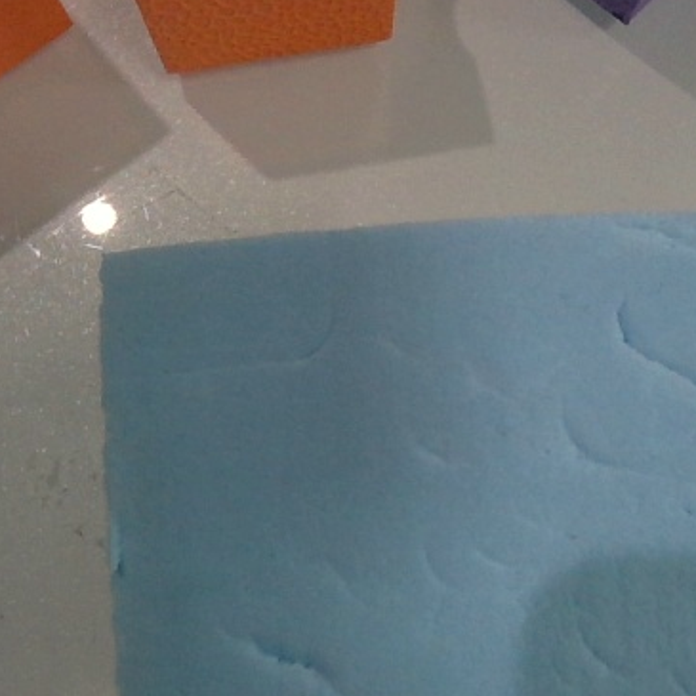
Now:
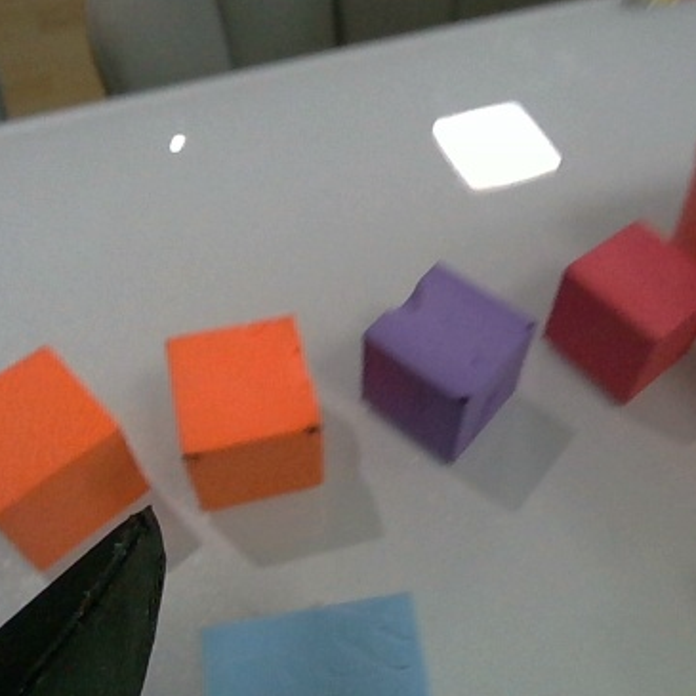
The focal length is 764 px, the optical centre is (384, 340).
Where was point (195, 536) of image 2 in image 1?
[156, 117]
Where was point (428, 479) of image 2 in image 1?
[578, 49]
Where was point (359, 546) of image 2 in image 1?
[449, 155]
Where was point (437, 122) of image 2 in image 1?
out of view
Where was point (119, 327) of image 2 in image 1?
out of view
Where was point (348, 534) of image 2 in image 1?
[429, 133]
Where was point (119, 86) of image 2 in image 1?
out of view
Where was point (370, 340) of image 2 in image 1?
out of view
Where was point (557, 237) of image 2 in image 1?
out of view
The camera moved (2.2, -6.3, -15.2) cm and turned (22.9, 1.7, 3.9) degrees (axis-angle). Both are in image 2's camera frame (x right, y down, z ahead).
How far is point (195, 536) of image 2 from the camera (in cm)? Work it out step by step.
Same point in image 1: (156, 117)
Lens distortion: small
Corrected for the turn = (156, 117) rotated by (-22.9, -1.7, -3.9) degrees = (134, 444)
Shift in y = 444 − 536 = -92 px
Pixels from centre = 444 − 340 = 104 px
Depth = (focal length × move down − pixels from centre × move ahead) ÷ shift = (764 × (-6.3) − 104 × (-15.2)) ÷ (-92) = (-4813.2 − (-1580.8)) ÷ (-92) = -3232.4 ÷ (-92) = 35.1 cm
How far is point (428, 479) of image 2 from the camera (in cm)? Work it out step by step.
Same point in image 1: (578, 49)
Lens distortion: small
Corrected for the turn = (578, 49) rotated by (-22.9, -1.7, -3.9) degrees = (533, 357)
Shift in y = 357 − 479 = -122 px
Pixels from centre = 357 − 340 = 17 px
Depth = (focal length × move down − pixels from centre × move ahead) ÷ shift = (764 × (-6.3) − 17 × (-15.2)) ÷ (-122) = (-4813.2 − (-258.4)) ÷ (-122) = -4554.8 ÷ (-122) = 37.3 cm
